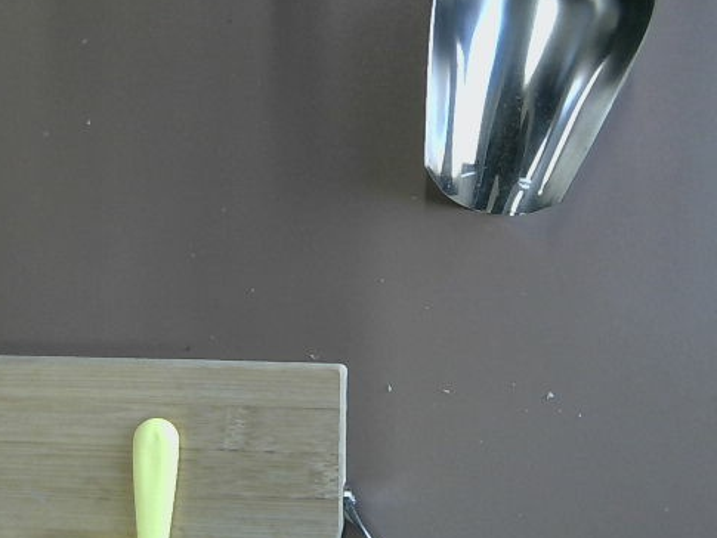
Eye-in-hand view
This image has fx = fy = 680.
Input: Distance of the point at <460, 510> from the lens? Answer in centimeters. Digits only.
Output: 34.2
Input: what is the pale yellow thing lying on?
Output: it's lying on the wooden board.
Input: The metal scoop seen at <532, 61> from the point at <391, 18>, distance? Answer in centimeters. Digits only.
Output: 7.8
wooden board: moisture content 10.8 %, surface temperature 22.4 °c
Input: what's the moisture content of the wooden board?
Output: the wooden board's moisture content is 10.8 %.
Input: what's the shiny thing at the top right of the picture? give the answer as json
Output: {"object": "metal scoop"}
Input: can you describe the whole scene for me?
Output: a shiny metal scoop sits at the top right of a dark brownish-grey surface with a few light specks on it. at the bottom left there's a wooden board with a pale yellow, rounded handle-like object on it. a bit of some thin metallic item pokes out next to the board's right edge.
